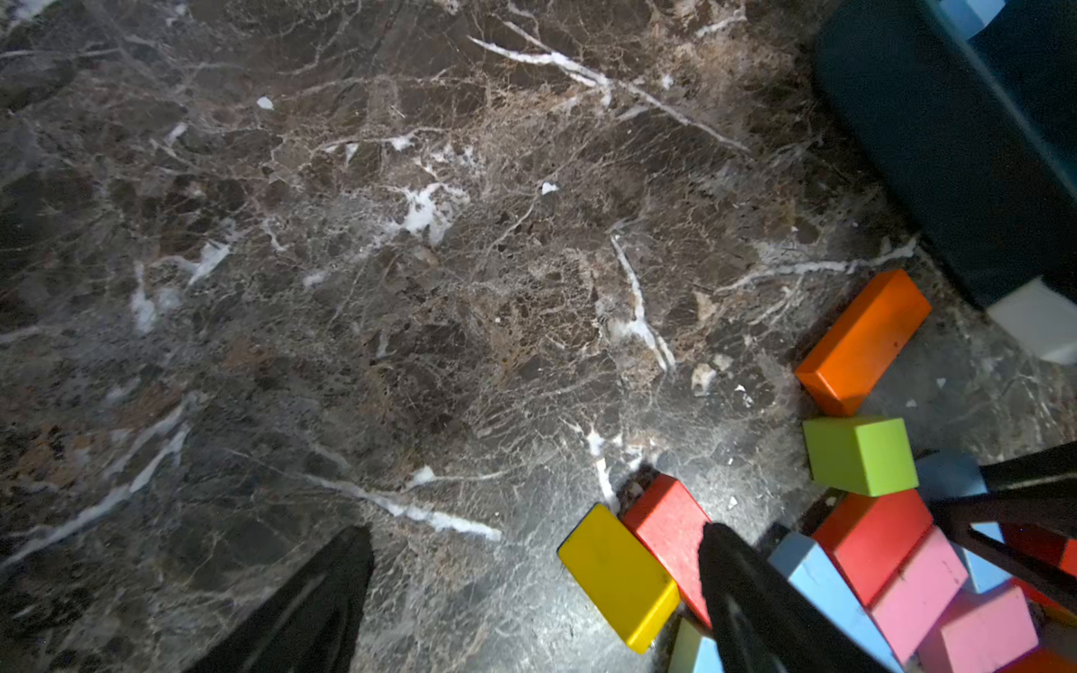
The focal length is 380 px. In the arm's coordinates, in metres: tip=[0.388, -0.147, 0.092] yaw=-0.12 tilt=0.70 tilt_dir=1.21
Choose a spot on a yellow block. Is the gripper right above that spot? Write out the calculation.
Yellow block: at (617, 574)
Where the gripper would land: (496, 484)
Offset right in the picture ≈ 0.048 m
Offset up in the picture ≈ -0.031 m
Picture right, in the arm's axes = (cos(yaw), sin(yaw)) = (cos(-0.12), sin(-0.12)) = (0.993, -0.120)
Picture up, in the arm's axes = (-sin(yaw), cos(yaw)) = (0.120, 0.993)
Move = offset right × picture right + offset up × picture up = 0.048 × (0.993, -0.120) + (-0.031) × (0.120, 0.993) = (0.044, -0.037) m
New position = tip + move = (0.388, -0.147) + (0.044, -0.037) = (0.432, -0.184) m
Length of the move = √(0.044² + (-0.037)²) = 0.057 m
Lined up (within 0.02 m)? 0.057 ≥ 0.02, so no
